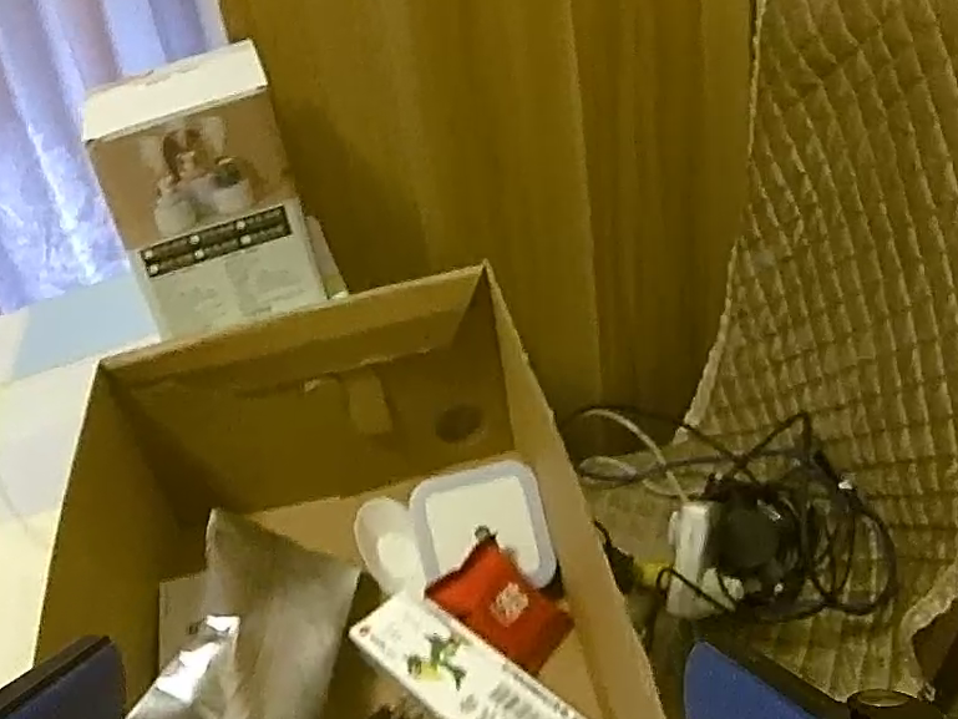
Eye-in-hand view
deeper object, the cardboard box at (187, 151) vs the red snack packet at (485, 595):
the cardboard box
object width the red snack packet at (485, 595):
1.4in
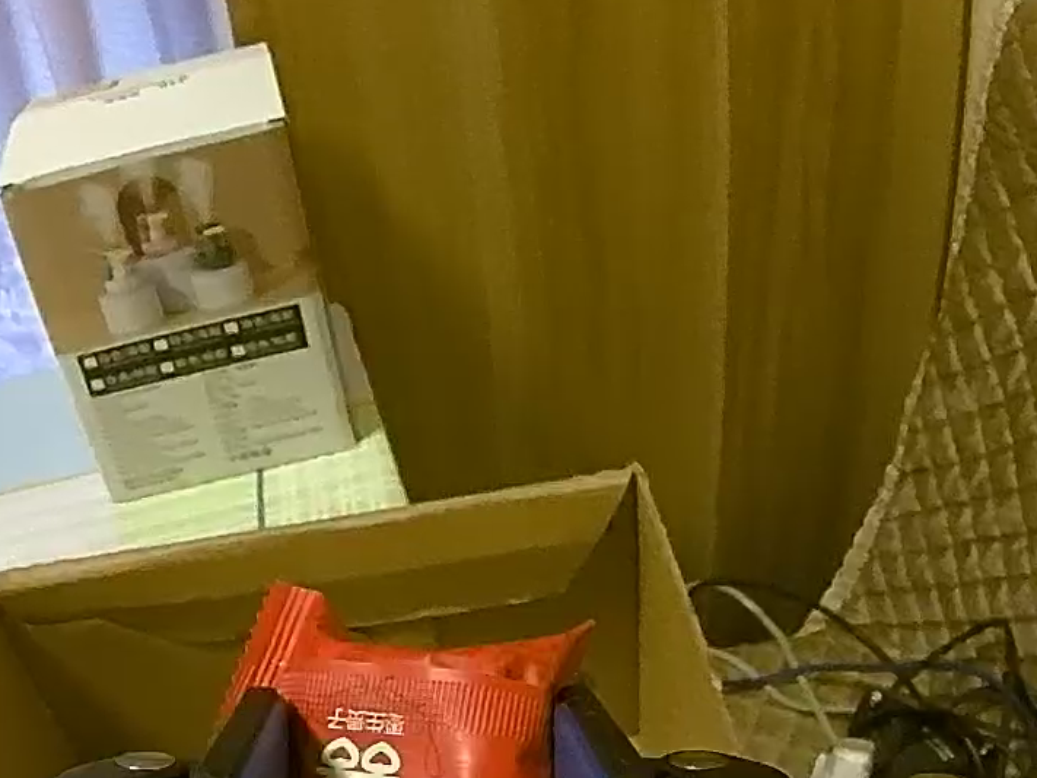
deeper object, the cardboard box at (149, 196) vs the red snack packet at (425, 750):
the cardboard box
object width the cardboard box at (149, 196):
5.1in
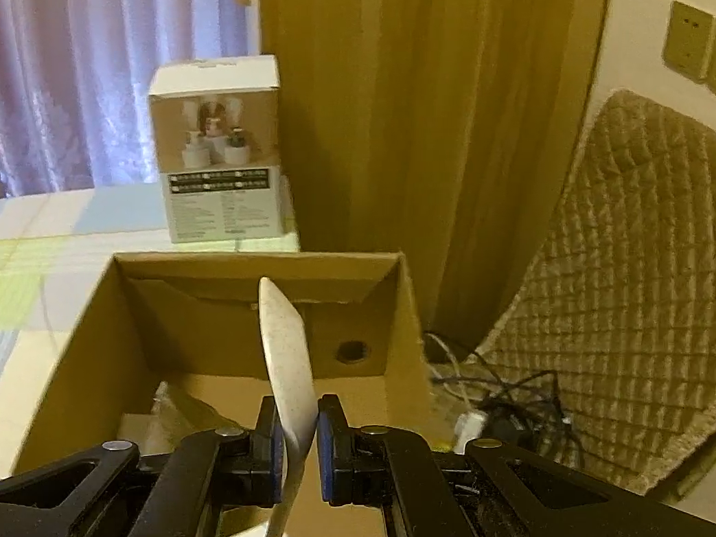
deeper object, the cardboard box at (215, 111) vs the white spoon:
the cardboard box
